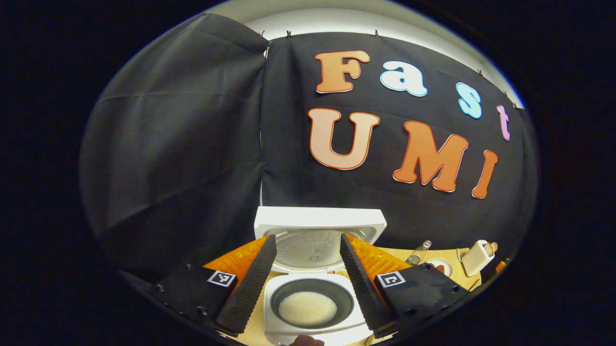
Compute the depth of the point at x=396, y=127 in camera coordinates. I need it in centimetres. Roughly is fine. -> approximately 56 cm
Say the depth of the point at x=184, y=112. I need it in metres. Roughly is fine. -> approximately 0.37 m
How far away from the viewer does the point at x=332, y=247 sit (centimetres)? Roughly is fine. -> approximately 28 cm
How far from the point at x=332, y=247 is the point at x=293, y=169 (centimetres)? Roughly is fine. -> approximately 63 cm
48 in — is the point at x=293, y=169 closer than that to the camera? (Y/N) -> Y
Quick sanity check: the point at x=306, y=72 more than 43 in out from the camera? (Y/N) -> N
